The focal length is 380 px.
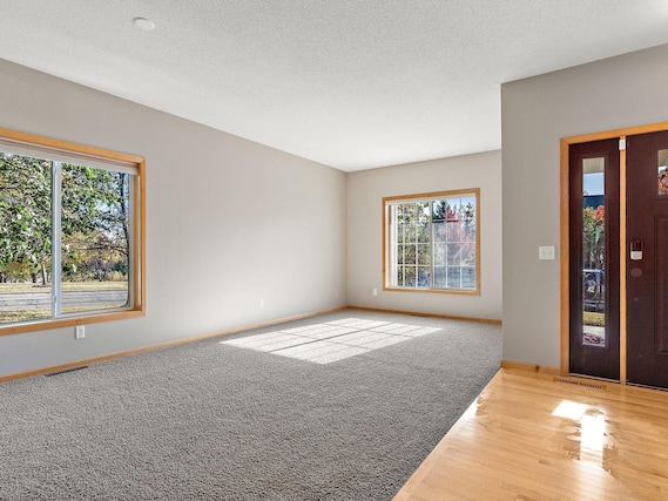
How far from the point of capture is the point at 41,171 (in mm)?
3500

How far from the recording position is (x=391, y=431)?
2317mm

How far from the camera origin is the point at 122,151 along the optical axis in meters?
3.99

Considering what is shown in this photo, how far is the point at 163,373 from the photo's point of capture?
340 cm

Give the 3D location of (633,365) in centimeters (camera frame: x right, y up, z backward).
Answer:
(240, -92, -314)

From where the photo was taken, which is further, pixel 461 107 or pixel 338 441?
pixel 461 107

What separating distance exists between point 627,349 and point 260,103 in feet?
13.5

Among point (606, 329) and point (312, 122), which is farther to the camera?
point (312, 122)

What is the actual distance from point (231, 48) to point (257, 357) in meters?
2.91

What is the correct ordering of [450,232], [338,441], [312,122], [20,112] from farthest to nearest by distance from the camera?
1. [450,232]
2. [312,122]
3. [20,112]
4. [338,441]

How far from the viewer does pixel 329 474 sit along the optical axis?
1.86 metres

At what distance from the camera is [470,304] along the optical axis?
6293mm

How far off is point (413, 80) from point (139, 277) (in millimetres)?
3533

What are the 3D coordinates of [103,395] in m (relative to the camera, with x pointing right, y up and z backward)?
(-1.78, -1.12, -2.85)

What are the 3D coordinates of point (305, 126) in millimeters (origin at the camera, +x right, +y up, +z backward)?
(-371, 1609, -4884)

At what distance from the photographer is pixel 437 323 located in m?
5.99

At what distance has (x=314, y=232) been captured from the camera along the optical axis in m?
6.80

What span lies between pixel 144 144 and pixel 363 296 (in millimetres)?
4730

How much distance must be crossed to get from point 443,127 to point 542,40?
2.02 m

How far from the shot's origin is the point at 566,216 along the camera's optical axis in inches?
133

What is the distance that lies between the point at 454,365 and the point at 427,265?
3.28 meters

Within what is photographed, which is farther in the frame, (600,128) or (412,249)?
(412,249)

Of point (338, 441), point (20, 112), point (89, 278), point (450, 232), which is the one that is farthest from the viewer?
point (450, 232)
